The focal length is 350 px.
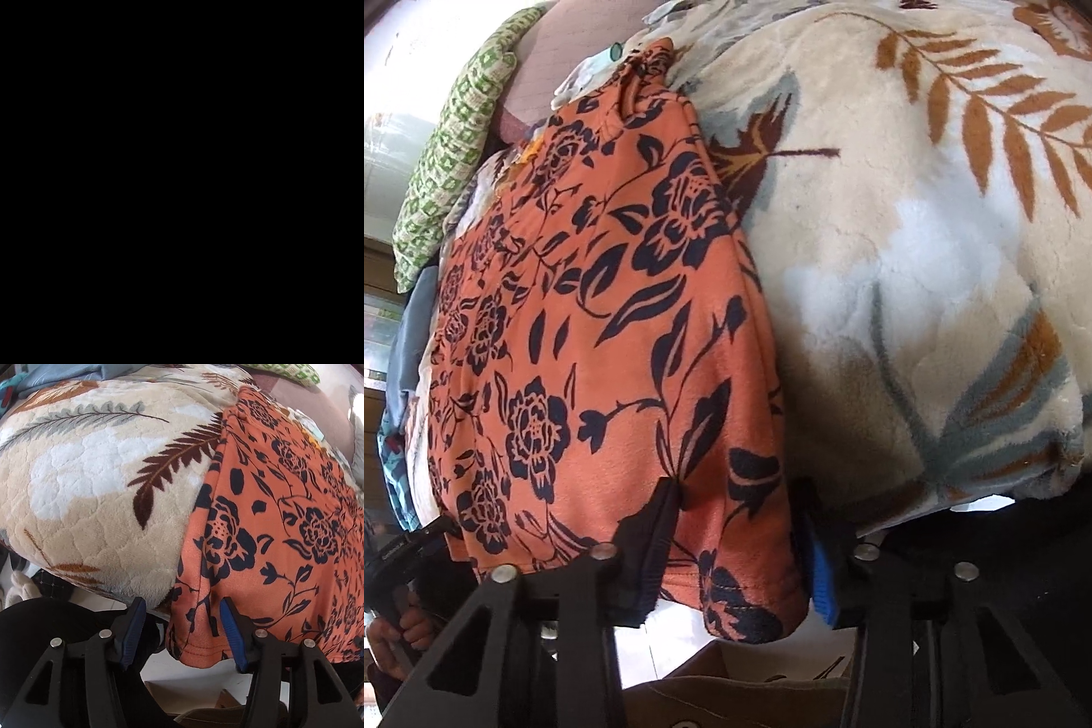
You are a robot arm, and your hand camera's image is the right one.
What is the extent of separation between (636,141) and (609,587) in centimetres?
20.2

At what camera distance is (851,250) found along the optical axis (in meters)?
0.096

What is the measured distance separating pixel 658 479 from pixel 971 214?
0.134m

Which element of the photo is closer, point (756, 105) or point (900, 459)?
point (900, 459)

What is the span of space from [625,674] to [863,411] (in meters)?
0.912

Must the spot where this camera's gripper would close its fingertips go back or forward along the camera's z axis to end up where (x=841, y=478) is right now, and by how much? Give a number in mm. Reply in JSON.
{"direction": "back", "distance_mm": 24}

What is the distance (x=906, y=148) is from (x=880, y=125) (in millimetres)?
17

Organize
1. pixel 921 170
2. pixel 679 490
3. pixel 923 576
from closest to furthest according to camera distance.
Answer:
pixel 923 576, pixel 921 170, pixel 679 490

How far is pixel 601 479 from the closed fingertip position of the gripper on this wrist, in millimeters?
57

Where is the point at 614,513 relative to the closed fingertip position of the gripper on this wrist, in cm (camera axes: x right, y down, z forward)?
(-5.1, 1.5, 0.5)

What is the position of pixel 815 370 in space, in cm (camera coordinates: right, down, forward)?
(2.5, 0.2, 9.8)

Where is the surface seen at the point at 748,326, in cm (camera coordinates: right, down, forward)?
(0.6, -1.1, 10.2)

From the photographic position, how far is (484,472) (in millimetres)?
200

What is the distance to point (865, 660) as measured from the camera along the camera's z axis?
4.0cm

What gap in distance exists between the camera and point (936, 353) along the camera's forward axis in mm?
80

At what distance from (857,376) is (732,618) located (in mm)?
84

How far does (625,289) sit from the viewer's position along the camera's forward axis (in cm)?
14.0

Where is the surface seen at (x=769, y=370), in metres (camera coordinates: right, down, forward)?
(0.012, 0.002, 0.101)

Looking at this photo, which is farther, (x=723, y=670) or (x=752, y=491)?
(x=723, y=670)

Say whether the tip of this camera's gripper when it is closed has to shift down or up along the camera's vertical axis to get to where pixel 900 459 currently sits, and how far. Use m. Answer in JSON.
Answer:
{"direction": "up", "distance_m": 0.020}

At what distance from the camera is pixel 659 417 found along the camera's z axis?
0.397 ft

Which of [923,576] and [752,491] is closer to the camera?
[923,576]

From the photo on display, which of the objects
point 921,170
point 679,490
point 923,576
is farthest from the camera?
point 679,490

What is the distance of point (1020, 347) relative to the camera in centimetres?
6.6

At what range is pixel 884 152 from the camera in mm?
90

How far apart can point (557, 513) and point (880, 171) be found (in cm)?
20.3

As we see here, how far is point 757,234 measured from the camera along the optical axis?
121mm
